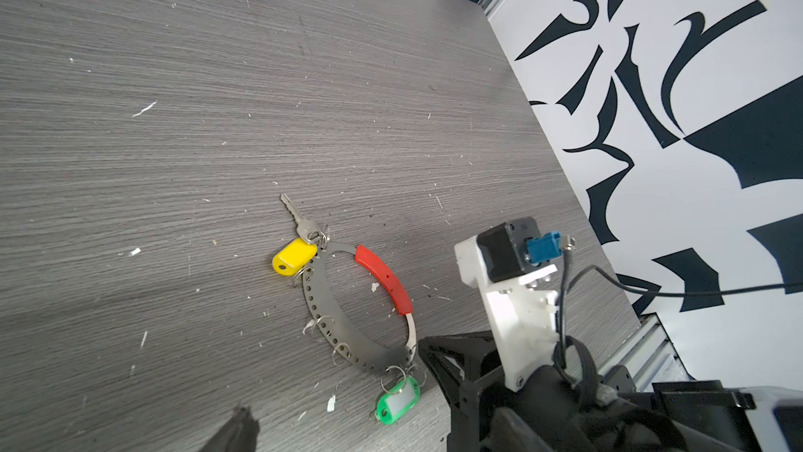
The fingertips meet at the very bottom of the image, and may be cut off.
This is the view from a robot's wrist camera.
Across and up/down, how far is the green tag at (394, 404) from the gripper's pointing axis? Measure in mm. right: 23, down: 139
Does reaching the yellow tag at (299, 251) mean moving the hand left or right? left
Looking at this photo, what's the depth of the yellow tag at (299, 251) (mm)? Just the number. 268
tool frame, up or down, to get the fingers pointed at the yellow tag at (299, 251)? down
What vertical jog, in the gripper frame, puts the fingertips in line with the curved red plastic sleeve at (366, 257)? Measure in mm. down: 54
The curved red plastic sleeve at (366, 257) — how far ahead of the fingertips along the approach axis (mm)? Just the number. 210
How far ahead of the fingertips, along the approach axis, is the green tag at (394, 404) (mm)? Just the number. 121
